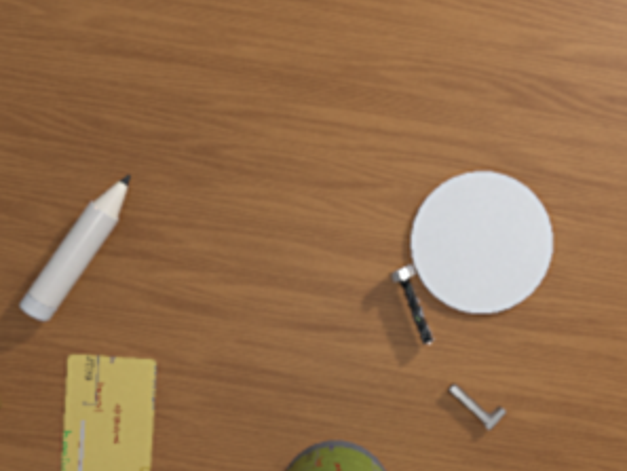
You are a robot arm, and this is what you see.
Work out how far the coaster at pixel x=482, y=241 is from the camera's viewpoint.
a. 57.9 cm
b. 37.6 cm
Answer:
b. 37.6 cm
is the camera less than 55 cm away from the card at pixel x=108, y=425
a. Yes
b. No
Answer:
a. Yes
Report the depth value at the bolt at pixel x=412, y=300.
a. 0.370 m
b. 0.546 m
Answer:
a. 0.370 m
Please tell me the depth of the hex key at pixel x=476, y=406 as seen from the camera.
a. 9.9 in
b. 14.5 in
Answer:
b. 14.5 in
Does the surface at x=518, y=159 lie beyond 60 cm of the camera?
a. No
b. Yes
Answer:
a. No
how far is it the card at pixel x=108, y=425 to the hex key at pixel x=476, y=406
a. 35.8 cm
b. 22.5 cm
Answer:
b. 22.5 cm
